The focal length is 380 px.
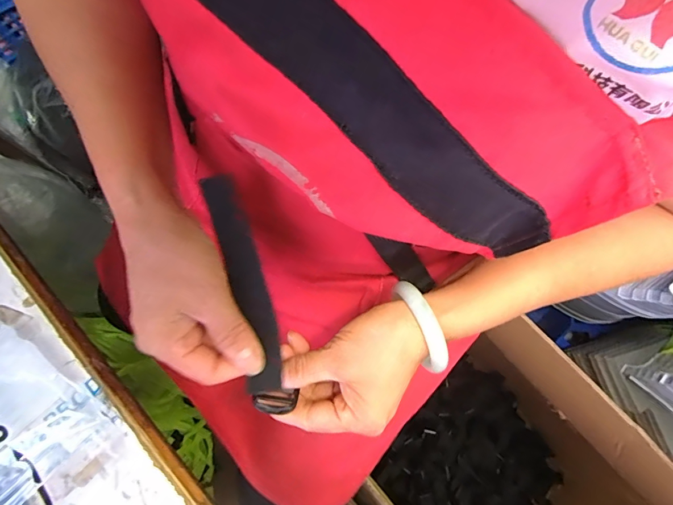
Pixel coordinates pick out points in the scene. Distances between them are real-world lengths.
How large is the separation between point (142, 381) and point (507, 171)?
77.3 centimetres

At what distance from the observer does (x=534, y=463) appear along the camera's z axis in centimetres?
91.3

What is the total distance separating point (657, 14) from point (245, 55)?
0.546 feet

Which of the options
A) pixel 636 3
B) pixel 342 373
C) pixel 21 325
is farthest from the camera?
pixel 21 325

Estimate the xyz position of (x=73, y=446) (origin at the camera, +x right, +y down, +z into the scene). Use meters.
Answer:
(-0.208, 0.153, 0.304)

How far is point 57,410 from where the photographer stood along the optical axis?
0.305m

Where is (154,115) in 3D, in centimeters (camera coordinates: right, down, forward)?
(-13.2, -10.0, 28.1)

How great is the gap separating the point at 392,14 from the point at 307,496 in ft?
1.280

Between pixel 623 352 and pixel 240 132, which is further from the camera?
pixel 623 352

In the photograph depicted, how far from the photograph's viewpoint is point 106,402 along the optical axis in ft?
1.023

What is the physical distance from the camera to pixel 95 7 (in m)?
0.266

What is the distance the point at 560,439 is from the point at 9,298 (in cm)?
108.7

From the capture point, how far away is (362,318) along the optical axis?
265 mm

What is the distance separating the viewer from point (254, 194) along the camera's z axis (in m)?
0.294

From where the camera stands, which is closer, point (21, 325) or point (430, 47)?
point (430, 47)

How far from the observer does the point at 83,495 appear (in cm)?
29.6

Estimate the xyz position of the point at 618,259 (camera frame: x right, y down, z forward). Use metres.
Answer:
(0.196, 0.005, 0.268)

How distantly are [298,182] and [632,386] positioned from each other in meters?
0.818

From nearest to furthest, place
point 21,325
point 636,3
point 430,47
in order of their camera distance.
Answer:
point 636,3, point 430,47, point 21,325

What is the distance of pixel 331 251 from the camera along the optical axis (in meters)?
0.327

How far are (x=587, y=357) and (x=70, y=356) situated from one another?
86.6 centimetres

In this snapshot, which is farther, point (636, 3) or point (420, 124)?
point (420, 124)

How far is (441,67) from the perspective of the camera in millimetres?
167
